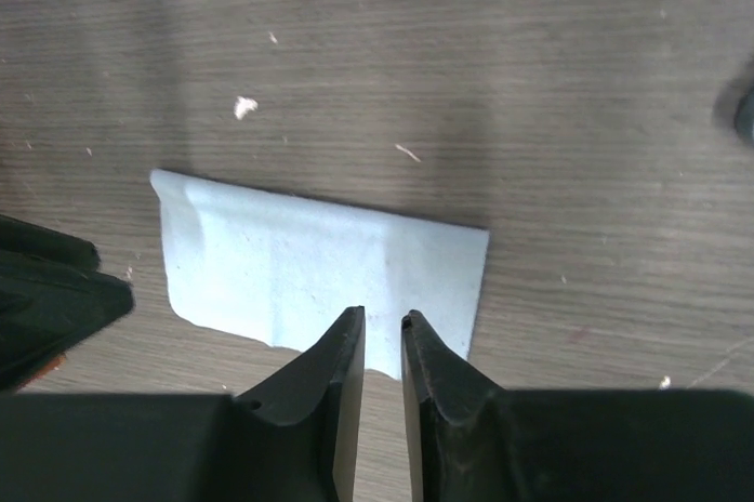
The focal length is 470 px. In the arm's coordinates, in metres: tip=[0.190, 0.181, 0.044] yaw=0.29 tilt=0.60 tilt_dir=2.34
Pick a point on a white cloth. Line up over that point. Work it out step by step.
White cloth: at (278, 258)
Spot straight below the gripper: (407, 282)
Offset right in the picture: about -0.055 m
Offset up in the picture: about 0.004 m
Picture right, in the arm's axes = (cos(yaw), sin(yaw)) = (cos(0.29), sin(0.29)) = (0.958, 0.286)
Picture up, in the arm's axes = (-sin(yaw), cos(yaw)) = (-0.286, 0.958)
Move = offset right * picture right + offset up * picture up = -0.055 * (0.958, 0.286) + 0.004 * (-0.286, 0.958) = (-0.054, -0.012) m
New position = tip + move = (0.190, 0.181) + (-0.054, -0.012) = (0.136, 0.169) m
Length of the move = sqrt((-0.054)^2 + (-0.012)^2) = 0.055 m
Lined up before the move (within 0.02 m)? 0.055 >= 0.02, so no
